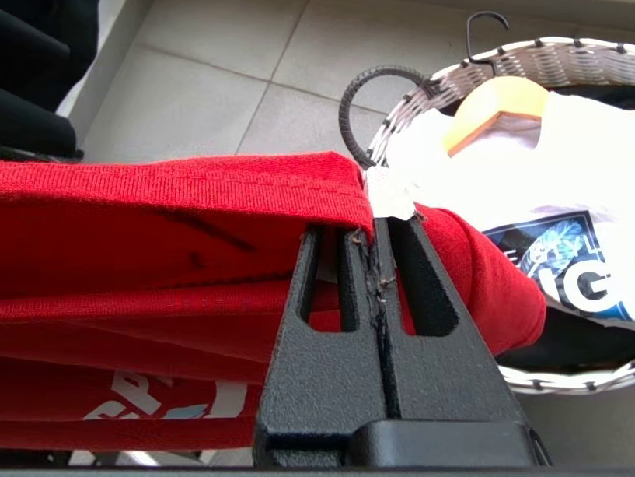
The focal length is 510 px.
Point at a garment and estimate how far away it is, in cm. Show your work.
Location: (587, 198)
Edge pixels: (598, 102), (599, 322)
Span in pixels = sqrt((599 - 598)^2 + (322 - 102)^2) = 220 px
Physical span: about 21.3 cm
Depth = focal length * physical span / span in pixels = 510 * 21.3 / 220 = 49.4 cm
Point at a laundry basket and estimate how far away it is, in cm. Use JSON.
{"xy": [563, 61], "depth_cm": 54.9}
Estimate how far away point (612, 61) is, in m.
0.52
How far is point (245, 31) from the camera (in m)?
1.31
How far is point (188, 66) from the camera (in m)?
1.39
